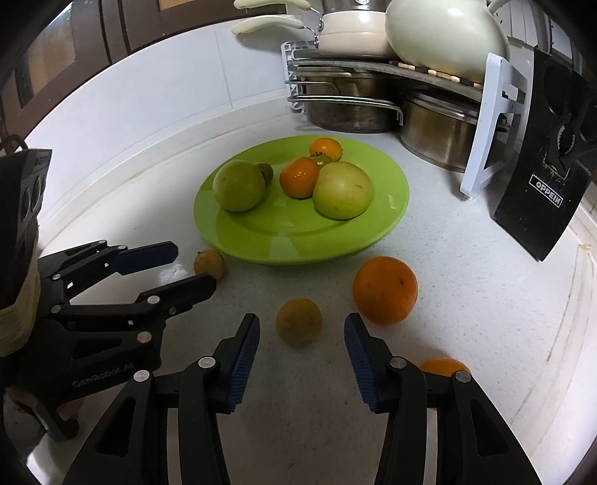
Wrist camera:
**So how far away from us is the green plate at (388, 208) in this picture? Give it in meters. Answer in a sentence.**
Along the camera's viewing axis, the green plate at (388, 208) is 0.183 metres out.

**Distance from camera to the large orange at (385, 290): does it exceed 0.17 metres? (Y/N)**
N

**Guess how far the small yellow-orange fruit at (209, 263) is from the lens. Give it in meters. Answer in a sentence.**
The estimated depth of the small yellow-orange fruit at (209, 263) from the camera is 0.161 metres.

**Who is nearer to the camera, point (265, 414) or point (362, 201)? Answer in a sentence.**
Checking point (265, 414) against point (362, 201), the one with less depth is point (265, 414).

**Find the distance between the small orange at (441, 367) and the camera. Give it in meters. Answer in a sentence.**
In camera coordinates, the small orange at (441, 367) has a depth of 0.095 metres.

